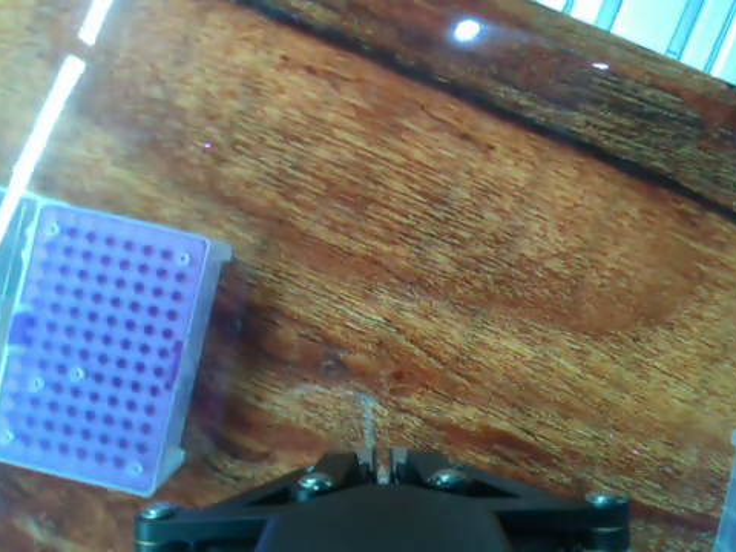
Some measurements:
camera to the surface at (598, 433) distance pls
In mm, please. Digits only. 358
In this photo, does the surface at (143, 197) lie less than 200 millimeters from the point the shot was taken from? No
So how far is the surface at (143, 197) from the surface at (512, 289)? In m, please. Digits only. 0.202
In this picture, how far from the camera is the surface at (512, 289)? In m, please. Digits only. 0.361
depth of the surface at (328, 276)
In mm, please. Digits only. 367
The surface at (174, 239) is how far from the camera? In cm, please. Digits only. 32.6
